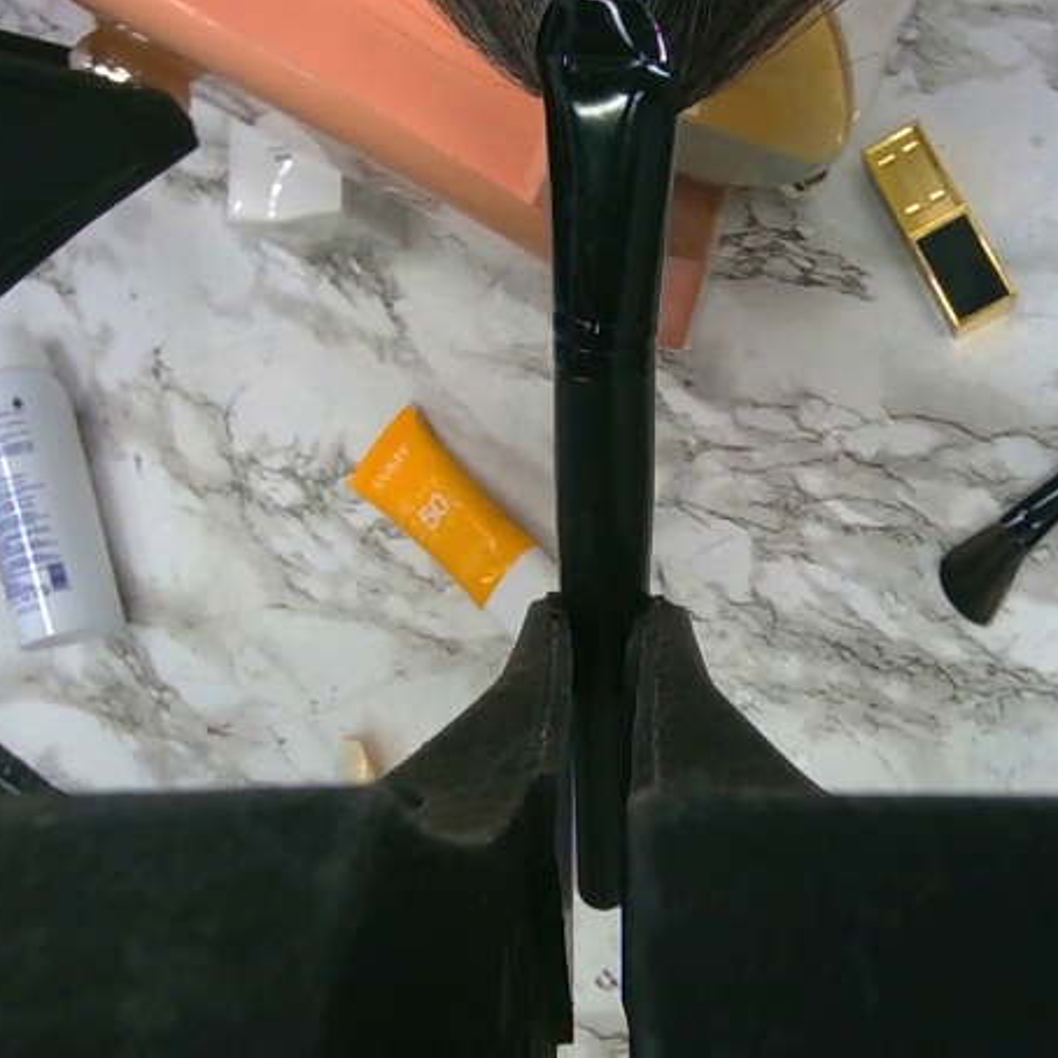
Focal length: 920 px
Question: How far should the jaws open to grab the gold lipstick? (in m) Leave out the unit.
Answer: 0.025

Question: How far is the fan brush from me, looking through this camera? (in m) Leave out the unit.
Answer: 0.109

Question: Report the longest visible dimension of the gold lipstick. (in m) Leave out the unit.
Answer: 0.077

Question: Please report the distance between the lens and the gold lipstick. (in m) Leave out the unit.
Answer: 0.324

